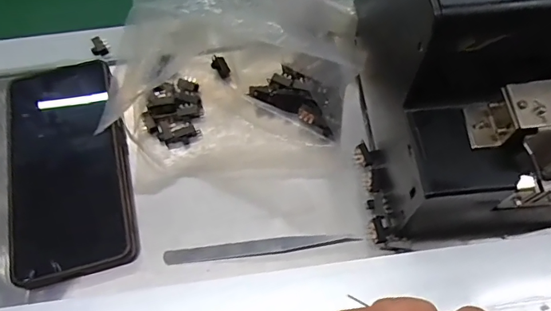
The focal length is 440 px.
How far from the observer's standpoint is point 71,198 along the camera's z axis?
0.982 ft

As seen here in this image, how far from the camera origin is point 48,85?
346 mm

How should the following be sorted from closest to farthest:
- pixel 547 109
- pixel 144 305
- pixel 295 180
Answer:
pixel 547 109 → pixel 144 305 → pixel 295 180

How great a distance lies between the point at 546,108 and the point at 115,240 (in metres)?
0.262

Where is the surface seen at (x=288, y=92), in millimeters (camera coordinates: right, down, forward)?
(10, -48, 338)

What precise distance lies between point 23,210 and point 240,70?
186mm

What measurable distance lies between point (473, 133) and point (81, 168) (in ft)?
0.842

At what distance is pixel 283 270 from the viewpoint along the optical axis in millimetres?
286

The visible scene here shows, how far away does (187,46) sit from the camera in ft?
1.162

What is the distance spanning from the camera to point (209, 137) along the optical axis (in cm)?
34.0

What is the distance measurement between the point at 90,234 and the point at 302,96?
17.9 cm

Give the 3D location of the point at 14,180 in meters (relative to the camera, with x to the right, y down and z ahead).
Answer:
(-0.182, 0.017, 0.305)

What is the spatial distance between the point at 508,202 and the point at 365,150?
10.3 cm

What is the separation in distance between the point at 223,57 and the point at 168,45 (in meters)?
0.044

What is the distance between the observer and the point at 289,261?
0.946 feet

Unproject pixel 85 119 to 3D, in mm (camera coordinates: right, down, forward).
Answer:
(-145, -27, 335)

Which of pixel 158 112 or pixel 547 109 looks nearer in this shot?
pixel 547 109

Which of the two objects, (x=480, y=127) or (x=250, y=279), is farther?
(x=250, y=279)

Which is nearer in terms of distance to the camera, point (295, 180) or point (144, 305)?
point (144, 305)

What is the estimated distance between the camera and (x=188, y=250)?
29.6 cm

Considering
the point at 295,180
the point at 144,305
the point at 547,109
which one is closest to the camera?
the point at 547,109

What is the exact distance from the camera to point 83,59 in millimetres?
382

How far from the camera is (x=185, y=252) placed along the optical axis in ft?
0.968
